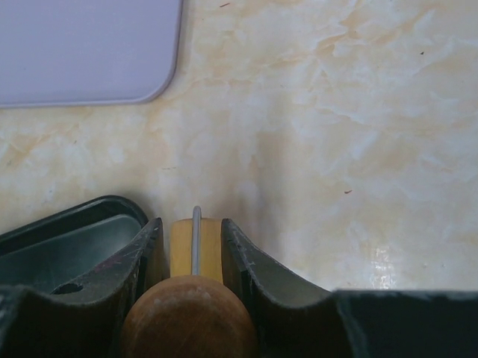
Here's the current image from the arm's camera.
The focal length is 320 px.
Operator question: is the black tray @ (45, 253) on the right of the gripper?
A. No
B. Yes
A
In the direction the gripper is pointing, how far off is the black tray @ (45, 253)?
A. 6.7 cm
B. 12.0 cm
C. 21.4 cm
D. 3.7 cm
A
